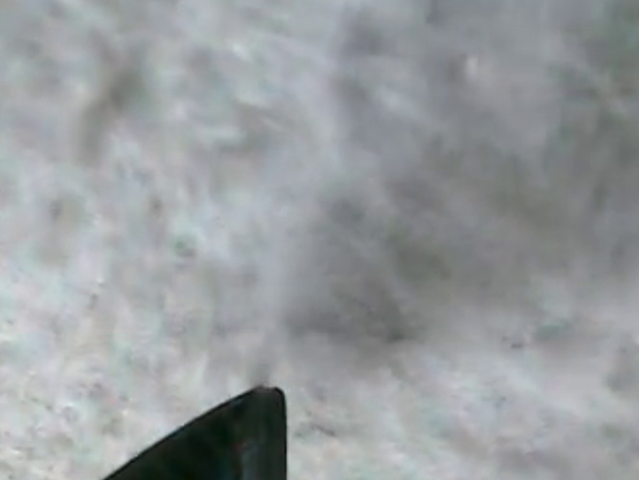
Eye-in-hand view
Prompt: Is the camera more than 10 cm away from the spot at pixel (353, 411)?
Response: yes

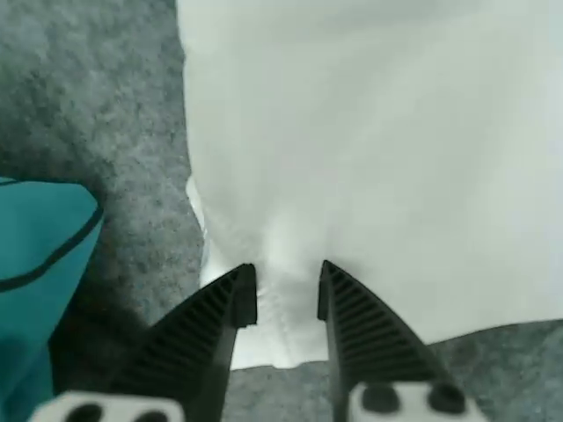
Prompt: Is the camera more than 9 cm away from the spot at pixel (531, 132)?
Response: yes

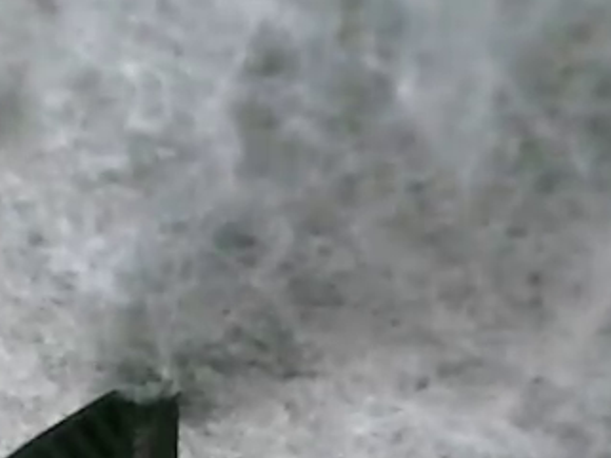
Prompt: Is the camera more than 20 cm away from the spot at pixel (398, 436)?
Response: no

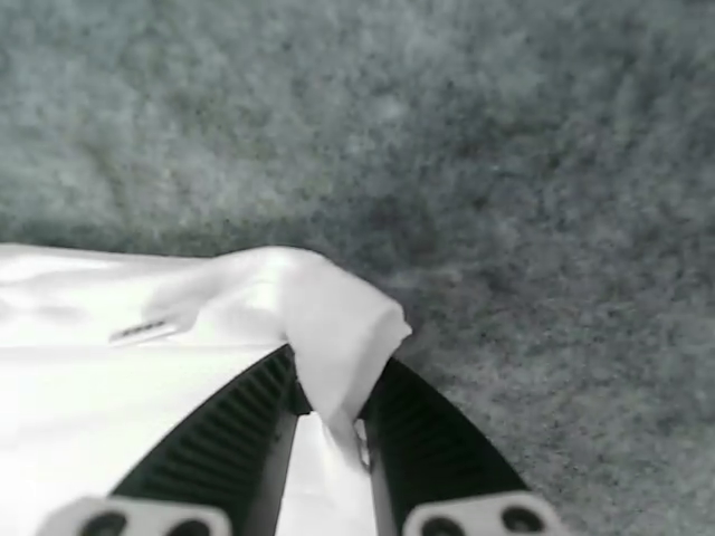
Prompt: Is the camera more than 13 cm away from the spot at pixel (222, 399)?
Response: no

